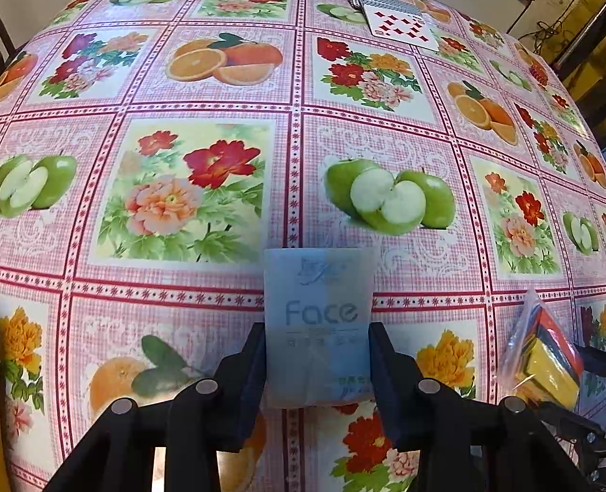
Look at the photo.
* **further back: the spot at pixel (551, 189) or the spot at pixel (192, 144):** spot at pixel (551, 189)
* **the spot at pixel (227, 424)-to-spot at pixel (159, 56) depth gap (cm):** 11.8
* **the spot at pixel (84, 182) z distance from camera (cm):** 13.9
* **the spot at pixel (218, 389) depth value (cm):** 7.6
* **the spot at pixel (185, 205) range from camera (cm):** 14.6
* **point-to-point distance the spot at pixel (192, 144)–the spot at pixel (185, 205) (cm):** 4.2
